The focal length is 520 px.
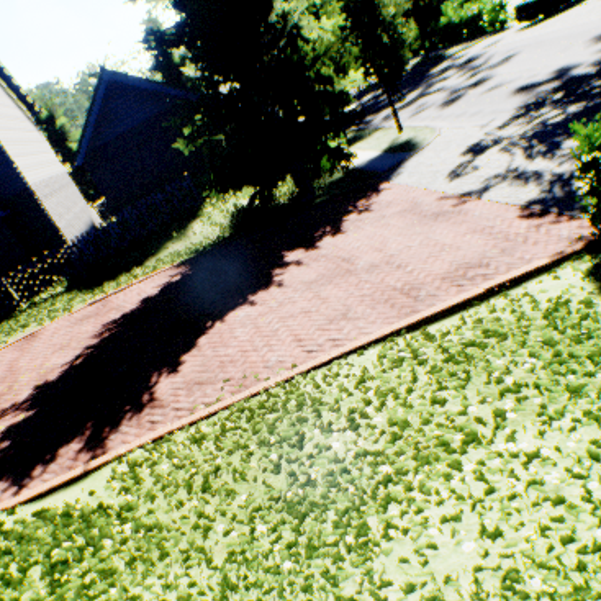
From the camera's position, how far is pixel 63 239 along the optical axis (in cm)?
2198

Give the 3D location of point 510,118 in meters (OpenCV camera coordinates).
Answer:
(6.08, -5.21, 16.69)

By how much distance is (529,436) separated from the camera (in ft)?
16.5

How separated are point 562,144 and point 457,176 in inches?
95.1

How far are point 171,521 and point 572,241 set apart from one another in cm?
741

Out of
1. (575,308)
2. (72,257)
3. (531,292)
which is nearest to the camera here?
(575,308)

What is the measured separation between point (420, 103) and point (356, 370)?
854 inches

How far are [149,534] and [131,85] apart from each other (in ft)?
66.1

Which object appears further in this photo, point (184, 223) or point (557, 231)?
point (184, 223)

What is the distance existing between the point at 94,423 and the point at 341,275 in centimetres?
551

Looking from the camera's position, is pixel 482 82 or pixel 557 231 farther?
pixel 482 82

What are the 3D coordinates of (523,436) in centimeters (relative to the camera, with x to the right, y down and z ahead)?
(210, 132, 505)

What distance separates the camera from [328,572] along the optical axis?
424 cm

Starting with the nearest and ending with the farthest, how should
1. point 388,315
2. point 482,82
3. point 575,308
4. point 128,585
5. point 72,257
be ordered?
point 128,585
point 575,308
point 388,315
point 72,257
point 482,82

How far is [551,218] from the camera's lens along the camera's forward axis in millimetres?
9975

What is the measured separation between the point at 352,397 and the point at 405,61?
16963 mm

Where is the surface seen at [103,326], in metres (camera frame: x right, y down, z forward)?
(-5.16, 0.73, 13.32)

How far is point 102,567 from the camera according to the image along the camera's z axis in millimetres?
4777

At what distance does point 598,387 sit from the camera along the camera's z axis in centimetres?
532

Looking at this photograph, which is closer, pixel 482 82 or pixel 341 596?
pixel 341 596

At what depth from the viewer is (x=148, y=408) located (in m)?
8.15

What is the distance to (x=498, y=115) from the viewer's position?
1766 cm

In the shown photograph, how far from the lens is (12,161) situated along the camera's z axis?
20.8 m
